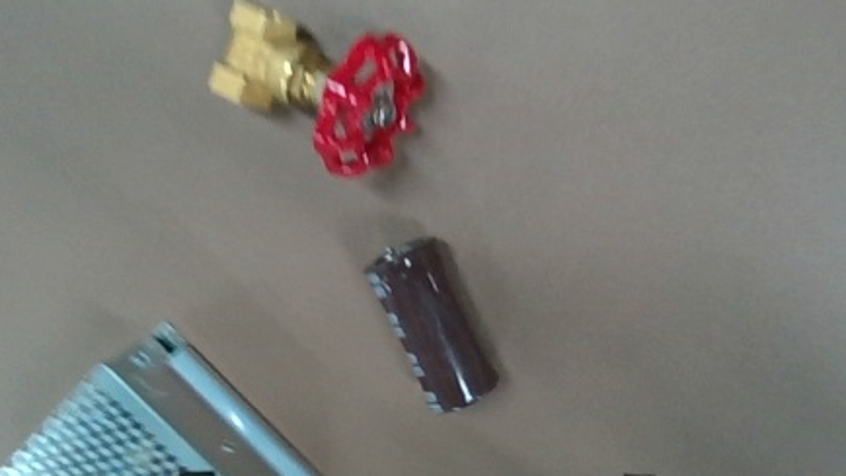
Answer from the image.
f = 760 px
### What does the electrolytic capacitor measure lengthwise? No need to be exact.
Maybe 66 mm.

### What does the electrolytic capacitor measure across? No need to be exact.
Approximately 28 mm.

